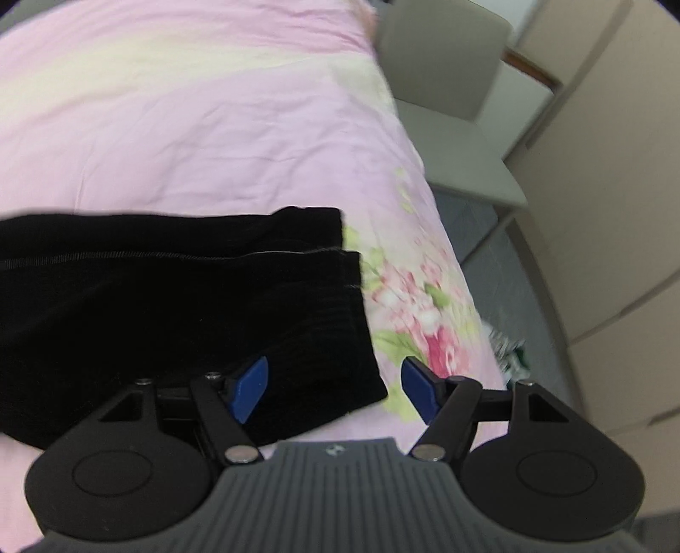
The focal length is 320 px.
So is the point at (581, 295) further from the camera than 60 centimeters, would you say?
yep
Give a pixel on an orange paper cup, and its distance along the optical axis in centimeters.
I can't spot any orange paper cup.
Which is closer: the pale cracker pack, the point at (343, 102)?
There isn't a pale cracker pack in this view.
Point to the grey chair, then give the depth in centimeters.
(450, 98), 78.4 centimeters
